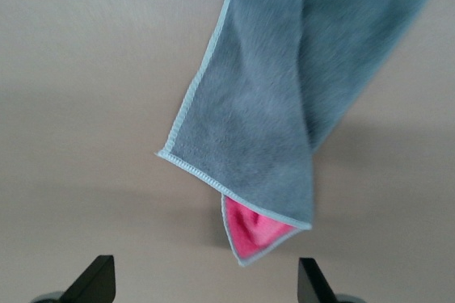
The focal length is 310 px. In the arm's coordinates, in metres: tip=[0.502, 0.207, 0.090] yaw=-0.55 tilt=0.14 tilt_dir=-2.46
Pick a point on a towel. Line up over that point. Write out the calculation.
Towel: at (309, 26)
Going straight down, the gripper lands at: (220, 199)
Gap right in the picture ≈ 0.065 m
Gap up in the picture ≈ 0.128 m
Picture right, in the arm's axes = (cos(yaw), sin(yaw)) = (cos(-0.55), sin(-0.55)) = (0.853, -0.523)
Picture up, in the arm's axes = (-sin(yaw), cos(yaw)) = (0.523, 0.853)
Move = gap right * picture right + gap up * picture up = 0.065 * (0.853, -0.523) + 0.128 * (0.523, 0.853) = (0.122, 0.075) m
Goal = tip + move = (0.502, 0.207) + (0.122, 0.075) = (0.624, 0.282) m
Distance to move = sqrt(0.122^2 + 0.075^2) = 0.143 m
Lined up before moving (within 0.02 m)? 0.143 >= 0.02, so no
